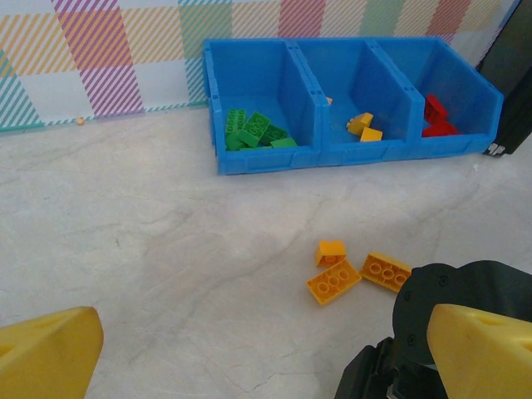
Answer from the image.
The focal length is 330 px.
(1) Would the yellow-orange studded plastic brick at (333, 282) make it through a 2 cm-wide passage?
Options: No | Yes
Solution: No
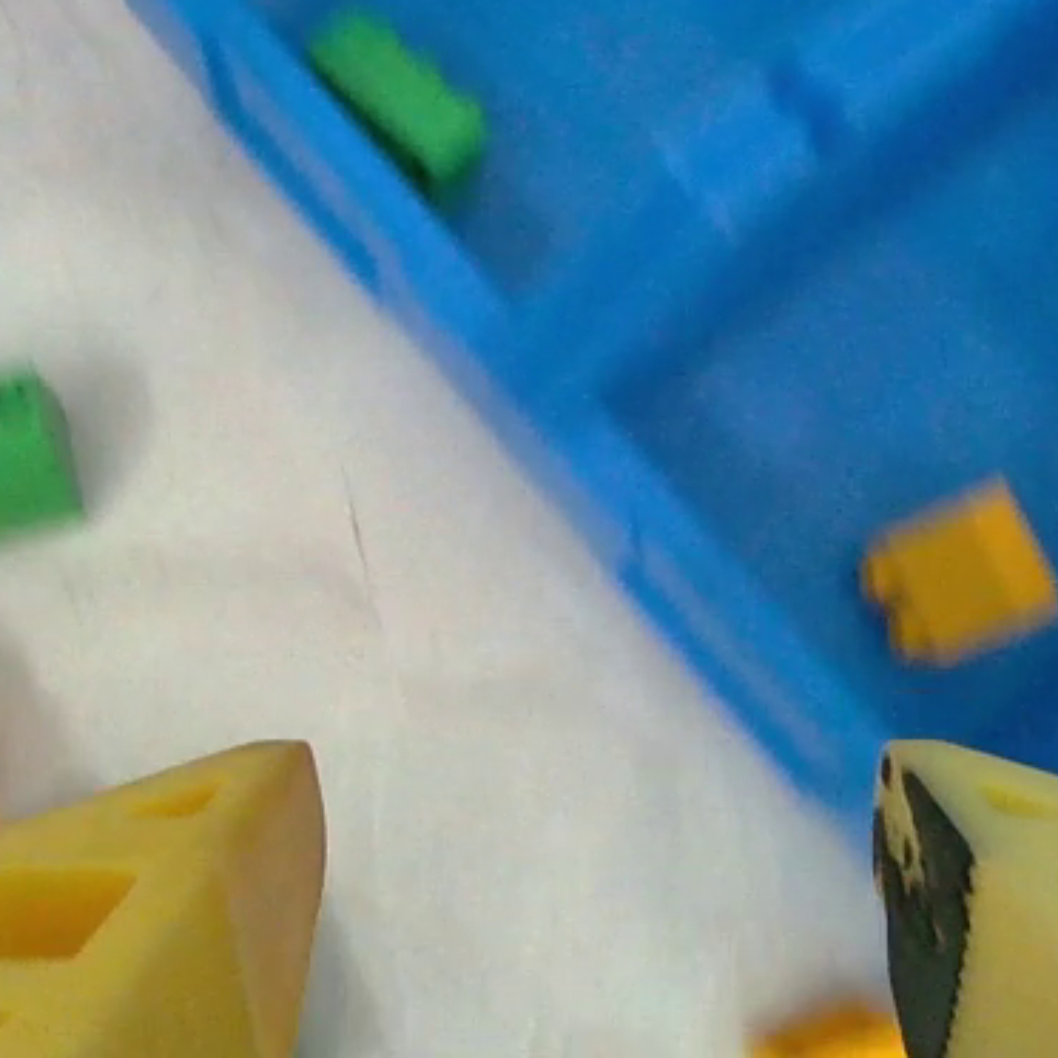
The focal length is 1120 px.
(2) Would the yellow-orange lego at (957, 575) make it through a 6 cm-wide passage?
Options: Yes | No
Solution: Yes
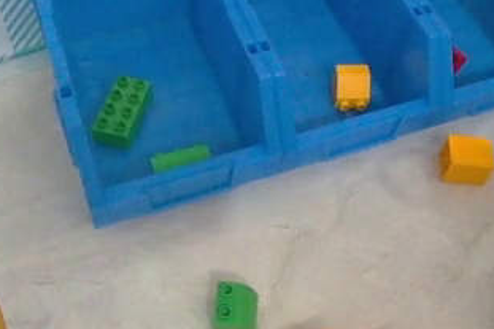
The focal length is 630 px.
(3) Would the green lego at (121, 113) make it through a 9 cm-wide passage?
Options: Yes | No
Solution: Yes
